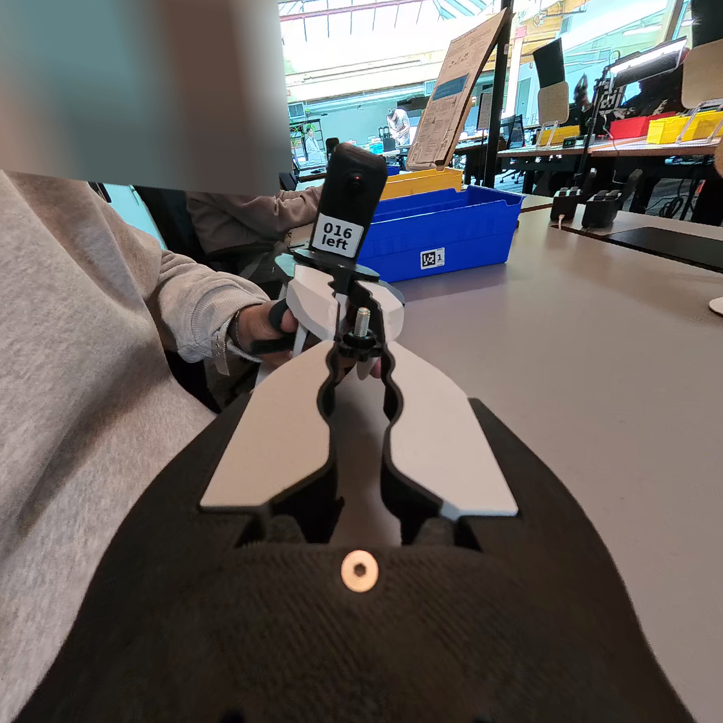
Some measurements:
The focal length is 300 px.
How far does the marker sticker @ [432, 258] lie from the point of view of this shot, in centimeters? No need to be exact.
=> 50cm.
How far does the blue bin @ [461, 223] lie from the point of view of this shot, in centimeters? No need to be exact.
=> 47cm.
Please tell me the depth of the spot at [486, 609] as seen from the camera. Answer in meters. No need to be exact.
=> 0.05m.
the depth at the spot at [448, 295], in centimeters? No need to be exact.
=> 46cm.
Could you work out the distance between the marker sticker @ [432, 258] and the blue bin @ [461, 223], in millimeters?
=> 67mm.
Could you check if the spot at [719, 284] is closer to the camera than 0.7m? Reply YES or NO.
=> YES.
